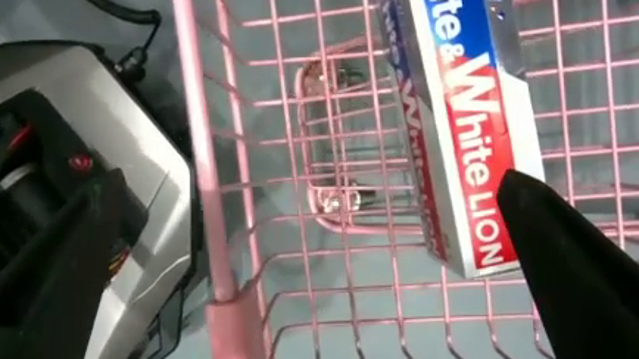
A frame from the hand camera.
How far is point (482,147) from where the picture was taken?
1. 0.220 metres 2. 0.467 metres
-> 1
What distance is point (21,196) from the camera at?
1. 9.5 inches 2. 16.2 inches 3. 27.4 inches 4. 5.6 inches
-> 3
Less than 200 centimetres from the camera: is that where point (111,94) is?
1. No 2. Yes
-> 2
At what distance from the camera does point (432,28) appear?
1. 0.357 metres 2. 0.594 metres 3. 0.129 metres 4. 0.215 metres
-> 4
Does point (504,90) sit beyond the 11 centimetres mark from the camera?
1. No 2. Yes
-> 2
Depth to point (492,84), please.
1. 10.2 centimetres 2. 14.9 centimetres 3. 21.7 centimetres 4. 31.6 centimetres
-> 3
